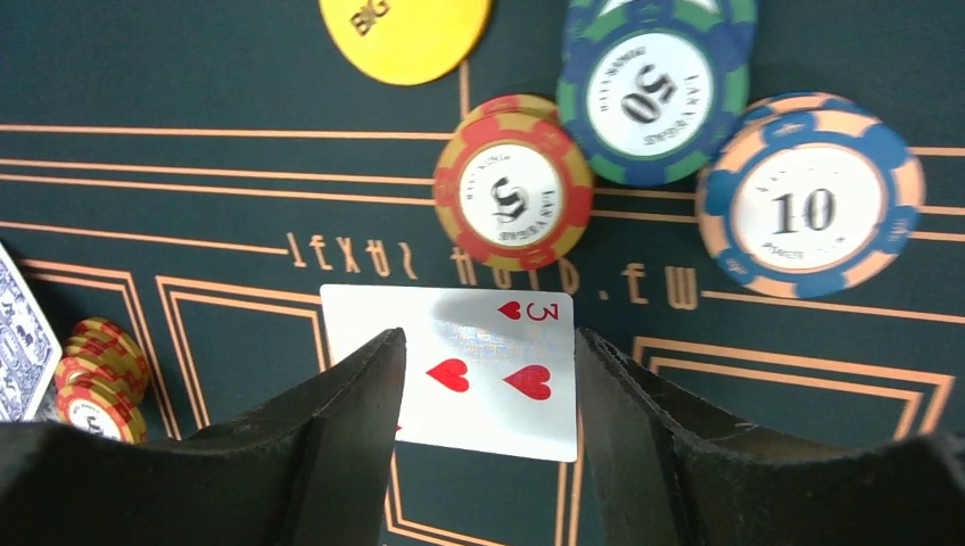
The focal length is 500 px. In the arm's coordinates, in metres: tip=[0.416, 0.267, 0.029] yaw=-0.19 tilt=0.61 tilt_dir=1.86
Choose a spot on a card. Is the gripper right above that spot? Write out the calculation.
Card: pixel (491, 378)
Spot straight below the gripper: (498, 349)
Error right in the picture ≈ -0.003 m
Error up in the picture ≈ -0.011 m
Picture right, in the arm's axes = (cos(yaw), sin(yaw)) = (cos(-0.19), sin(-0.19)) = (0.982, -0.189)
Picture up, in the arm's axes = (-sin(yaw), cos(yaw)) = (0.189, 0.982)
Move = error right × picture right + error up × picture up = -0.003 × (0.982, -0.189) + (-0.011) × (0.189, 0.982) = (-0.005, -0.010) m
New position = tip + move = (0.416, 0.267) + (-0.005, -0.010) = (0.411, 0.257) m
Length of the move = √((-0.005)² + (-0.010)²) = 0.011 m
Lined up (within 0.02 m)? 0.011 < 0.02, so yes
